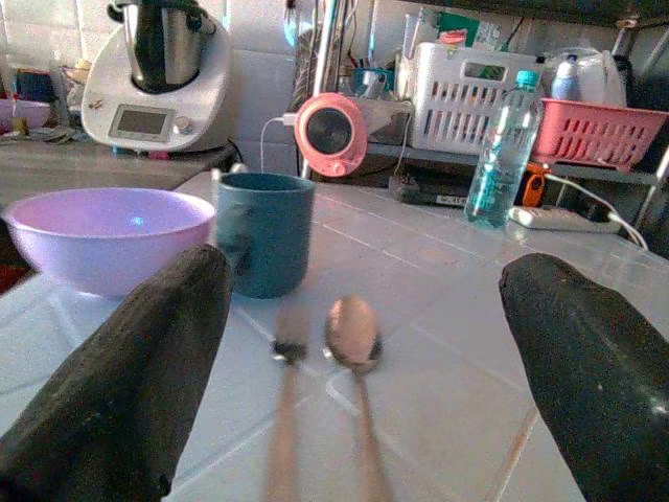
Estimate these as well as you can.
What's the depth of the white kitchen machine at column 158, row 78 in this frame, in meters? 0.839m
Which is the more distant of the spot at pixel column 529, row 277 and the spot at pixel column 333, row 165? the spot at pixel column 333, row 165
The spot at pixel column 605, row 222 — depth, in meters? 0.689m
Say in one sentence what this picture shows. The picture shows a gripper's view of a fork, a spoon, a teal mug and a lilac bowl on a tiled surface, with kitchen items in the background.
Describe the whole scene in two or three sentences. A fork and a spoon lie side by side on a pale tiled surface, between two dark gripper fingers, with a lilac bowl and a dark teal mug just behind them. Further back are a white kitchen machine with a metal jug, a round pink device, and a clear bottle with a turquoise cap. White and pink plastic baskets sit on a shelf at the back.
what is distance of the spot at pixel column 205, row 339 to the camera
Use meters. 0.084m
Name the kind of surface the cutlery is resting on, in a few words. A pale tiled countertop
